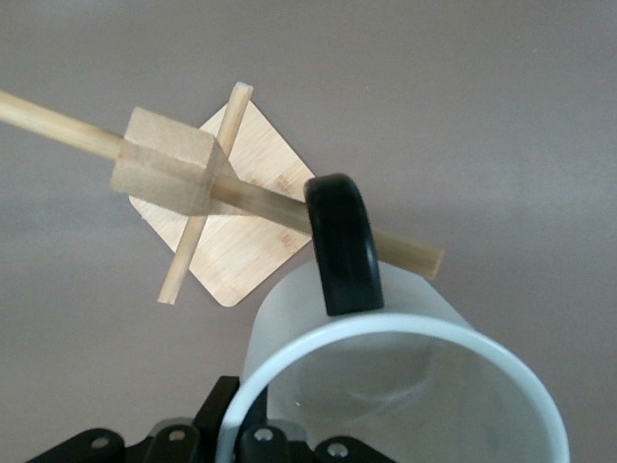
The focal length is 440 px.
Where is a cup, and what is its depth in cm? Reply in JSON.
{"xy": [400, 376], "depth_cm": 19.7}
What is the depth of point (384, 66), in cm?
45.7
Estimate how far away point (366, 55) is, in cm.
45.6
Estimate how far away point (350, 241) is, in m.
0.12
